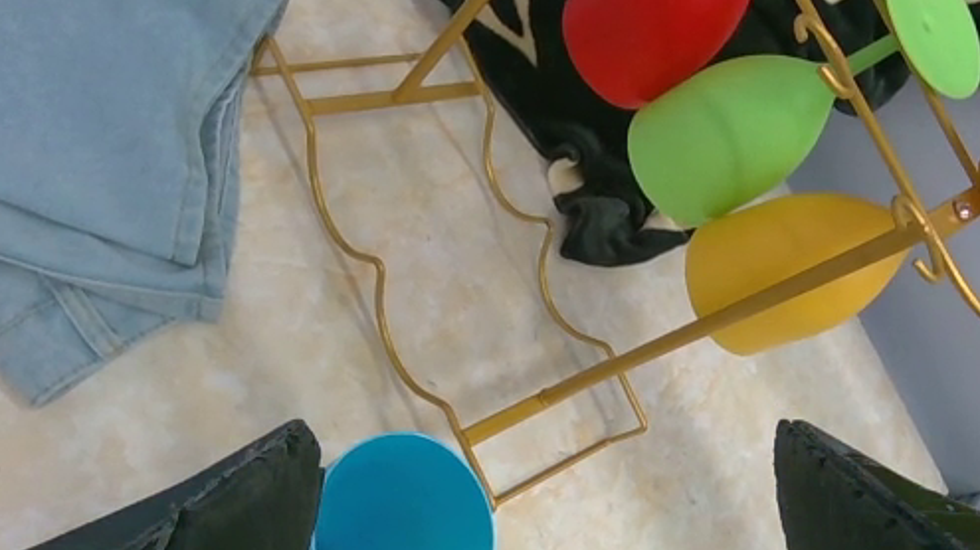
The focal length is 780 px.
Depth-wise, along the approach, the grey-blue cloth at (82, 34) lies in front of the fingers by 13.0 inches.
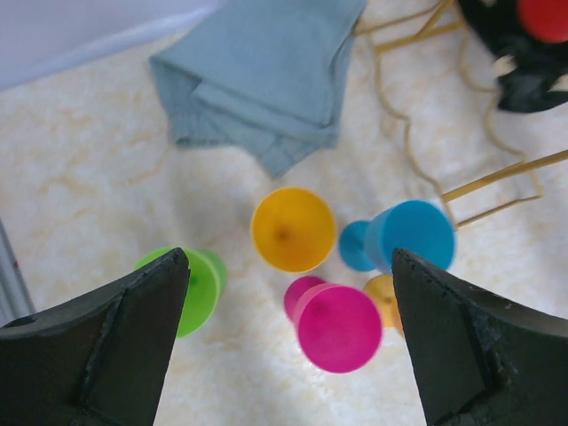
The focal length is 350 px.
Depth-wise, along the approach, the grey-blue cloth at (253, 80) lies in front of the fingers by 14.6 inches.
